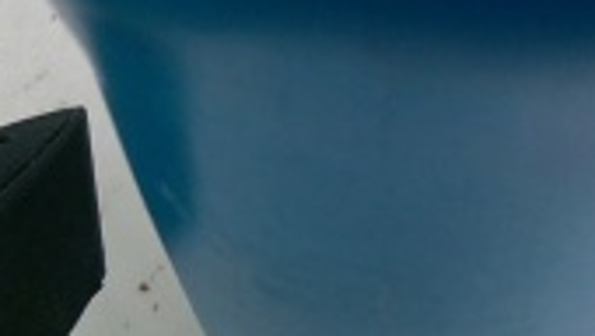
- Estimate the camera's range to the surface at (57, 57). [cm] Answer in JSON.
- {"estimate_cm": 21.0}
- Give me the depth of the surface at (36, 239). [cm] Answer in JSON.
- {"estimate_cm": 8.5}
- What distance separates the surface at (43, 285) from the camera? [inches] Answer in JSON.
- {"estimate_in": 3.5}
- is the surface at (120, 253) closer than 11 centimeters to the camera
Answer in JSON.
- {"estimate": false}
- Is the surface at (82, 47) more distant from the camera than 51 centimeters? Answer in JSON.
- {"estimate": false}
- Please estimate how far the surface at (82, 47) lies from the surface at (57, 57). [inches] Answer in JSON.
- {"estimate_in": 0.3}
